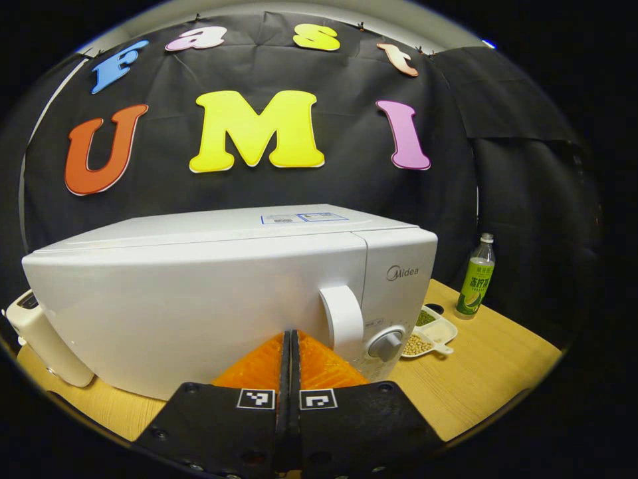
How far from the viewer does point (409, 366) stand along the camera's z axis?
0.249 meters

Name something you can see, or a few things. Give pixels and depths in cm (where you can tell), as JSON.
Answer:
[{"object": "round dial", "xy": [386, 345], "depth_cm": 15.1}, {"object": "wooden table", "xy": [489, 373]}]

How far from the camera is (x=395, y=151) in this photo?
0.551 meters

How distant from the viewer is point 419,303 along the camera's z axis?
0.525ft

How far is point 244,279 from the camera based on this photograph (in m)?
0.108

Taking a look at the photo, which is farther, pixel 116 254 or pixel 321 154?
pixel 321 154

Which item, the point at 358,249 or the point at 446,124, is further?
the point at 446,124

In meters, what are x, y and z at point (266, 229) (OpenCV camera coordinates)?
(-0.038, -0.008, 0.148)

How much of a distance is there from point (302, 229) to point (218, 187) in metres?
0.381

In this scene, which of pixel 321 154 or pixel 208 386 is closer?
pixel 208 386

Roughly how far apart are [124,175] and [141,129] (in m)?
0.144

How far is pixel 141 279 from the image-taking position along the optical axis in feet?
0.290

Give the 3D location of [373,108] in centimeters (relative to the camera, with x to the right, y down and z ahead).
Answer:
(18.1, -45.5, 52.6)

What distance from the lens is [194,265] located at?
0.098 meters

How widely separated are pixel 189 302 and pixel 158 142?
0.504m

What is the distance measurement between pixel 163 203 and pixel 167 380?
43.2 cm

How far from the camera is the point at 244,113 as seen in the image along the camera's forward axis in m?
0.422

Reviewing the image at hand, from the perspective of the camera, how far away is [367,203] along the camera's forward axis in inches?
21.65
